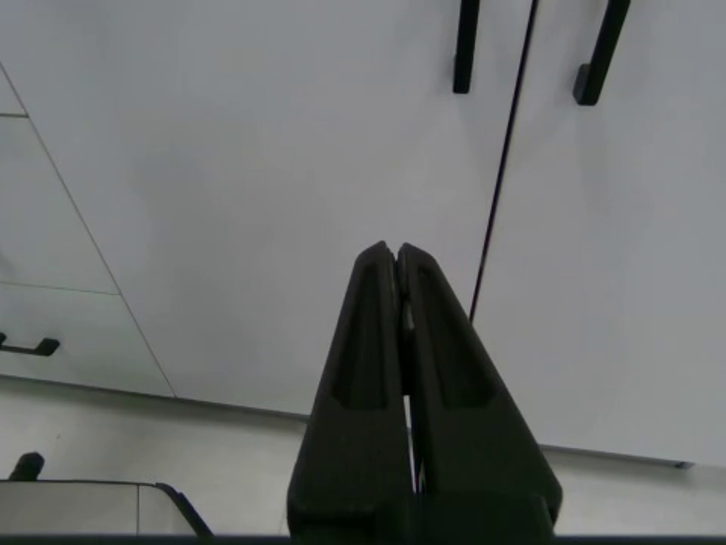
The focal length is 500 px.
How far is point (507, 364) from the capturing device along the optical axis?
52.7 cm

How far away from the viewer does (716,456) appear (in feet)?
1.961

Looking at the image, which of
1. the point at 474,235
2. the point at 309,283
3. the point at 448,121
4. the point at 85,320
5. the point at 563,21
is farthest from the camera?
the point at 85,320

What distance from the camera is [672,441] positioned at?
58.6 centimetres

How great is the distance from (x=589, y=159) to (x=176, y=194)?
340 mm

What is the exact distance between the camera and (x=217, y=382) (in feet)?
2.135

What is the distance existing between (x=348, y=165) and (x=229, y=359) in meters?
0.330

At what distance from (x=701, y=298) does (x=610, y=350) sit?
0.314ft

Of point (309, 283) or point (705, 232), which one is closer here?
point (705, 232)

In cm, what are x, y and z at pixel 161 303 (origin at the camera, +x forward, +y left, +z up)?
(55.2, 22.7, -3.5)

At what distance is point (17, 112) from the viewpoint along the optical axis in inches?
16.04

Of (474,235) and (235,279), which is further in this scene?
(235,279)

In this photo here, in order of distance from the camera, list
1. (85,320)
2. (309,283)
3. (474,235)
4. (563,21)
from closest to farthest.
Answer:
(563,21)
(474,235)
(309,283)
(85,320)

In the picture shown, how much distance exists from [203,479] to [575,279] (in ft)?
1.938

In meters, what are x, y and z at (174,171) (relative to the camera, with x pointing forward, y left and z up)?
(0.420, 0.161, 0.086)

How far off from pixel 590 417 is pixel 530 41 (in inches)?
17.47

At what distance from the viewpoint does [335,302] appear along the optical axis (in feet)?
1.643

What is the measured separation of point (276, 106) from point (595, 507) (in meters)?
0.667

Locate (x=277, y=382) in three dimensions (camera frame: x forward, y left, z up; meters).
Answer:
(0.625, 0.108, -0.140)

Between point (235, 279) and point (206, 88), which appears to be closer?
point (206, 88)

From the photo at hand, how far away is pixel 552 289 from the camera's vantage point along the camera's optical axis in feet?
1.460

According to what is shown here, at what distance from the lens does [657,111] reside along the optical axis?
0.322 meters

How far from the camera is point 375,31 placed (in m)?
0.315
